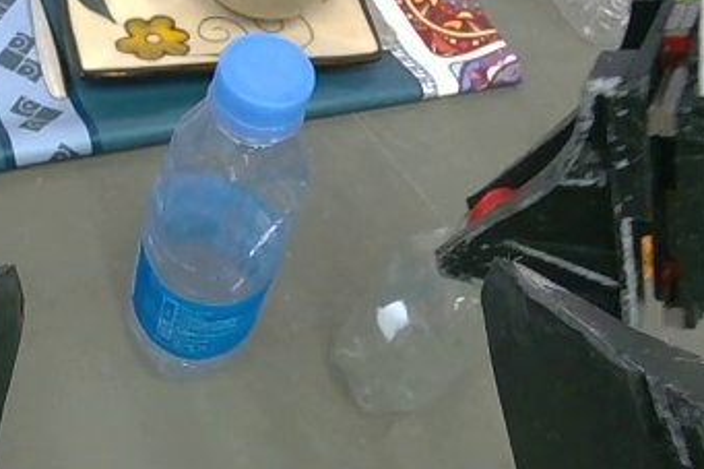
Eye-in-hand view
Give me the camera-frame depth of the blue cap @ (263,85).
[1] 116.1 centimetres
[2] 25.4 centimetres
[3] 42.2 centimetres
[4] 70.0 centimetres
2

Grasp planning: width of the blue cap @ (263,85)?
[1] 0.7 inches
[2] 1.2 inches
2

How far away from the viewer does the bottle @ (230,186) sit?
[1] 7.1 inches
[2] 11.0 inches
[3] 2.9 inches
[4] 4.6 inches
2

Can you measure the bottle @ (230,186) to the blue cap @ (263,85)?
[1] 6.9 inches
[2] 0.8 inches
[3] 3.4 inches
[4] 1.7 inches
4

